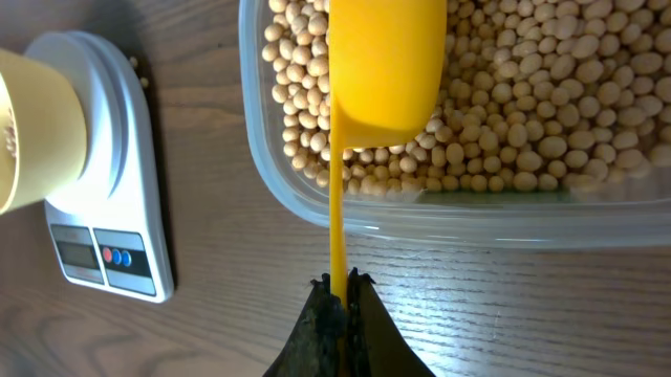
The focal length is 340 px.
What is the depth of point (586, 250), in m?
0.148
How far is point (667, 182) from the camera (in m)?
0.099
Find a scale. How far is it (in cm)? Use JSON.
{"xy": [103, 209], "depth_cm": 27.6}
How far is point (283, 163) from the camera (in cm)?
13.1
